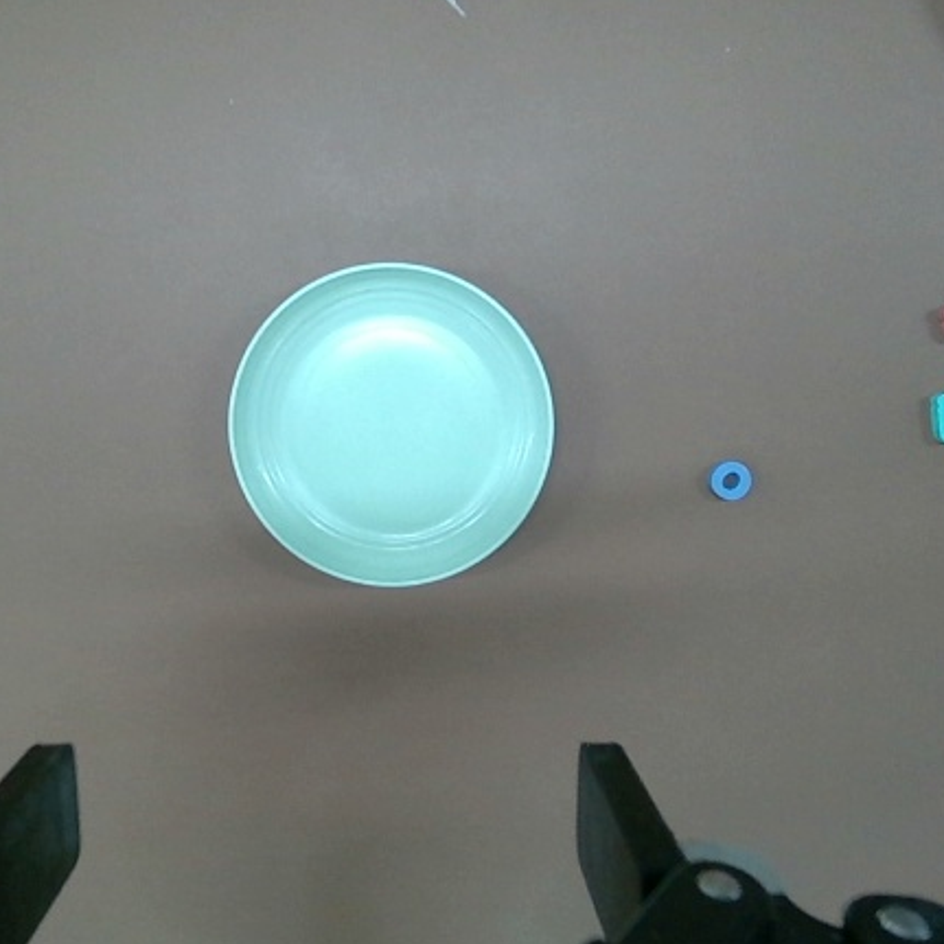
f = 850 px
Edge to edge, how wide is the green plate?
20 cm.

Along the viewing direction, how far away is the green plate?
53 cm.

